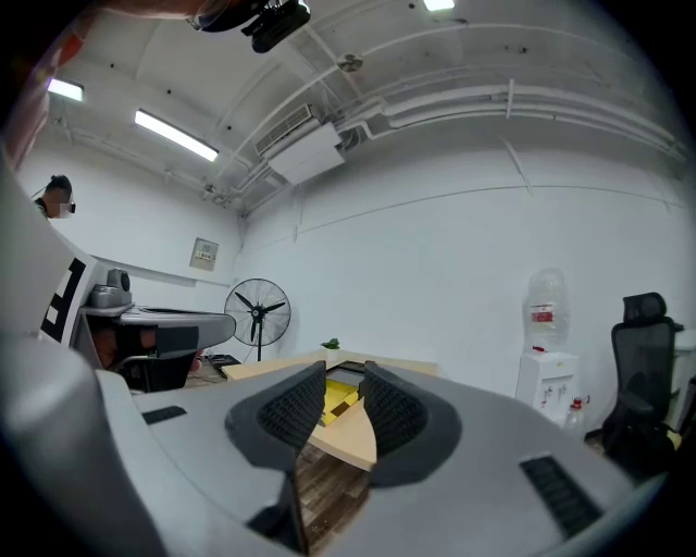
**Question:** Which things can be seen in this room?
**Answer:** There is a standing fan, a water dispenser with a large bottle, a black office chair, a small green plant, a table, a yellow object, ceiling lights and pipes, and a person at the left.

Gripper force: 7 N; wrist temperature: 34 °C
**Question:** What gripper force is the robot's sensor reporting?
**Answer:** The gripper force is 7 N.

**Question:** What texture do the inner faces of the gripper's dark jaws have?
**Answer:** A bumpy, grid-like texture

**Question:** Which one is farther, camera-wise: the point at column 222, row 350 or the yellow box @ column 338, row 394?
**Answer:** The point at column 222, row 350.

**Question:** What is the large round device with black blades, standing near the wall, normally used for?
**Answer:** Moving air to cool people

